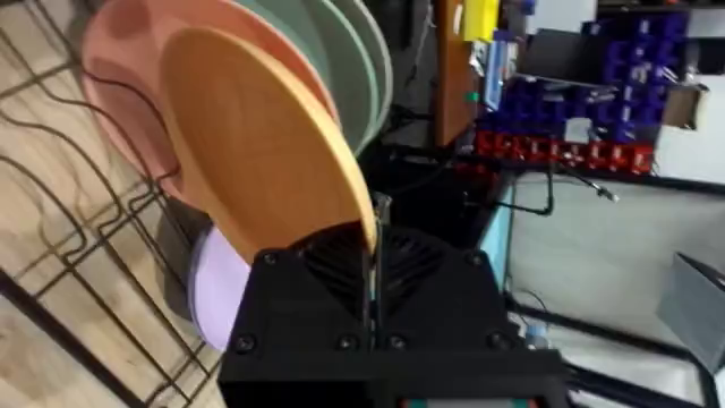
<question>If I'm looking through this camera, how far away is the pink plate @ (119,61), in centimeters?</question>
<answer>The pink plate @ (119,61) sits about 26.8 cm away.</answer>
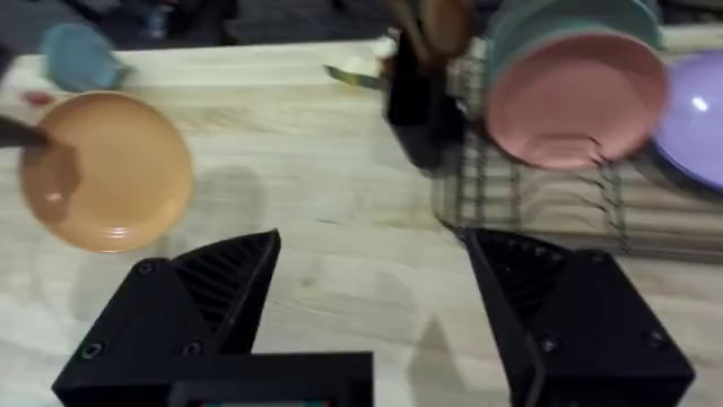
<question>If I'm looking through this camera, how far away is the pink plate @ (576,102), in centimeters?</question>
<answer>The pink plate @ (576,102) sits about 45.2 cm away.</answer>
